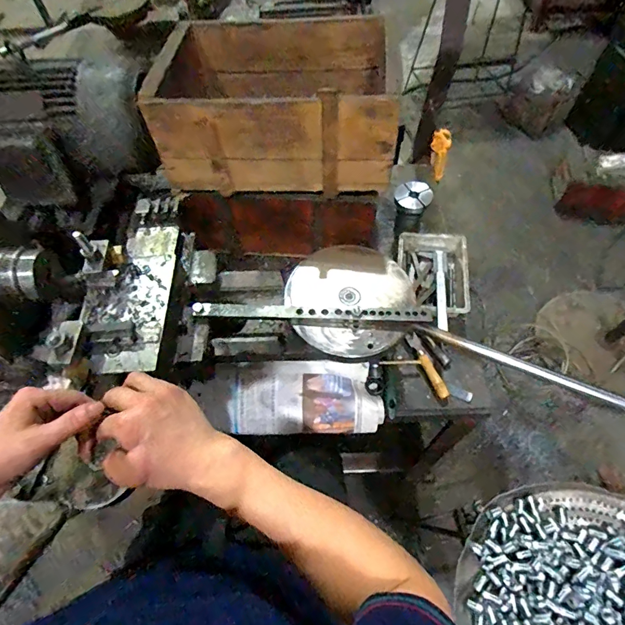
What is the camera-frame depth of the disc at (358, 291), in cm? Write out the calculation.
Edge pixels: (283, 301), (416, 301)
Real span across the line of sight ≈ 19.5 cm
Apparent span = 416 − 283 = 133 px
Focal length ≈ 400 px
Depth = focal length × real span ÷ apparent span = 400 × 19.5 ÷ 133 = 58.6 cm
